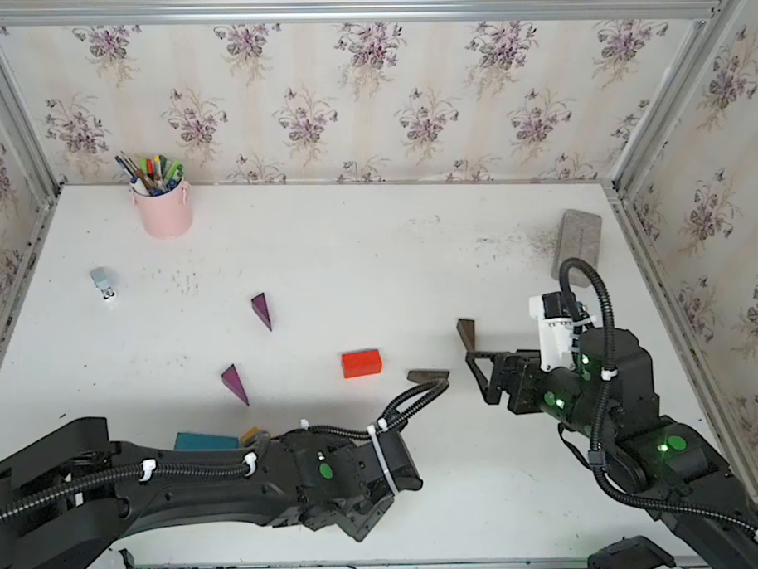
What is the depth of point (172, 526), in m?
0.49
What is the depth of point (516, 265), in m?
1.10
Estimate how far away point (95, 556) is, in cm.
43.5
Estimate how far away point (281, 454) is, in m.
0.56
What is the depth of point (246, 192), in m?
1.26
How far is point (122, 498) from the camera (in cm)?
43.6
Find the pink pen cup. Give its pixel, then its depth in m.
(164, 215), 1.082 m
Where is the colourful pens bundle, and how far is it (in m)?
(157, 175), 1.082 m
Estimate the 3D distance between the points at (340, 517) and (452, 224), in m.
0.69
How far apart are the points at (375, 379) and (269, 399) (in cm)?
16.7
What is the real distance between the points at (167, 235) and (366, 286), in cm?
38.6
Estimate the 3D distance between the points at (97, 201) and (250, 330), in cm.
44.1
